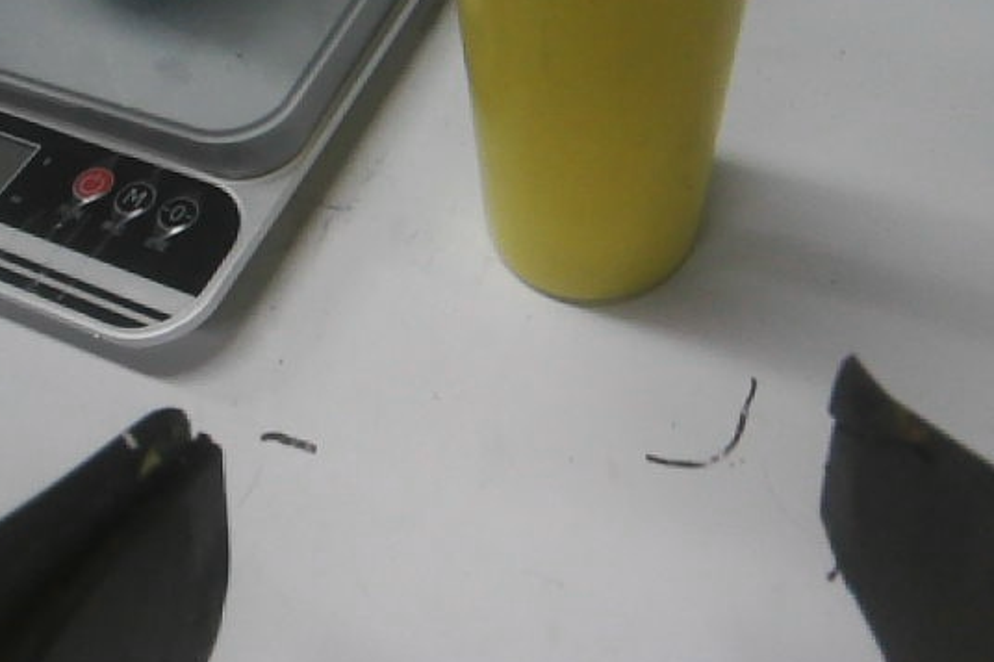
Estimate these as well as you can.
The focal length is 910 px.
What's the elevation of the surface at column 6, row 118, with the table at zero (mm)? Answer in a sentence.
Its height is 19 millimeters.
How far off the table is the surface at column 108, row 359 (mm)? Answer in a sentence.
It's 0 millimeters up.
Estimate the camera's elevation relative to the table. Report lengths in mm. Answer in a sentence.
It's 225 millimeters up.
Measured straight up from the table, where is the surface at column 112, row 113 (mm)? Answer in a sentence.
It's 29 millimeters up.
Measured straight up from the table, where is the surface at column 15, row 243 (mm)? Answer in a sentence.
It's 17 millimeters up.
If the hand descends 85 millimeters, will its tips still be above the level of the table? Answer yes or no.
yes
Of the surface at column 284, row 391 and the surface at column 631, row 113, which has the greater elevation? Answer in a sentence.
It's the surface at column 631, row 113.
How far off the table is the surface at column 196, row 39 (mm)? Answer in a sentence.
Its height is 33 millimeters.
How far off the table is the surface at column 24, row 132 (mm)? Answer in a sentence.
It's 19 millimeters up.
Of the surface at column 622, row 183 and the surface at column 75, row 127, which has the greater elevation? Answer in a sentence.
It's the surface at column 622, row 183.
